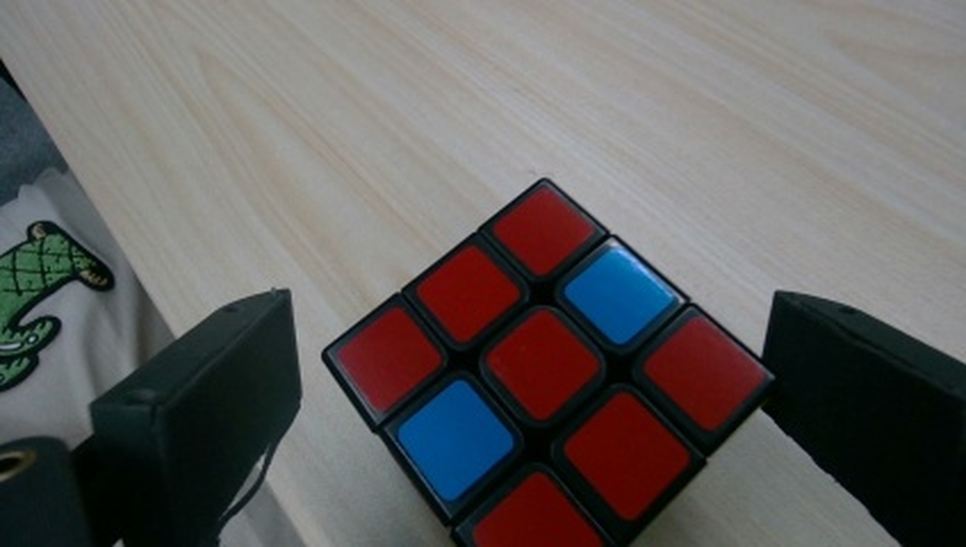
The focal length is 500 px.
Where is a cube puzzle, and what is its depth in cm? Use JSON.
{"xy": [552, 388], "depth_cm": 8.6}
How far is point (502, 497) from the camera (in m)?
0.08
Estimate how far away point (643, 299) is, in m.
0.09
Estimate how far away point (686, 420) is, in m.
0.08
